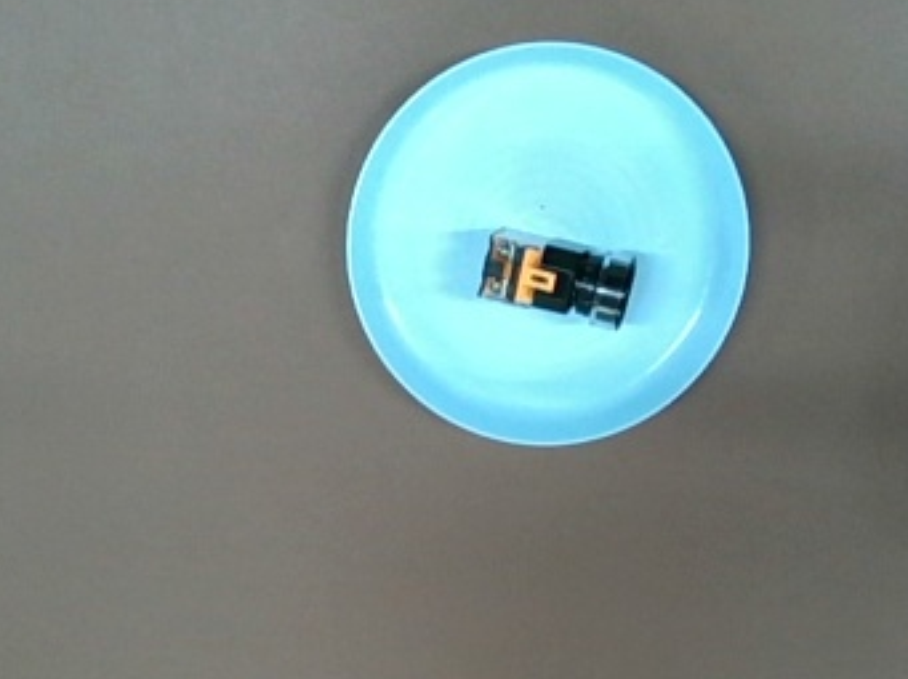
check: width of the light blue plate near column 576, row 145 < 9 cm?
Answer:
No.
